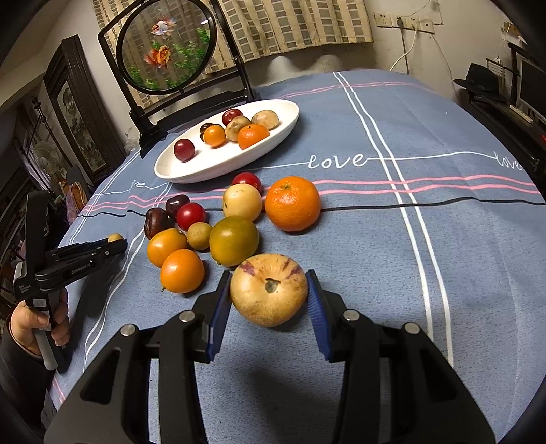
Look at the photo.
To grasp the large orange located at [292, 199], the gripper must open about 4.3 cm.
From where the picture was taken, the white dish is about 22.1 cm away.
Of the smaller orange located at [251, 134] and the large orange located at [292, 199], the shallower in depth is the large orange.
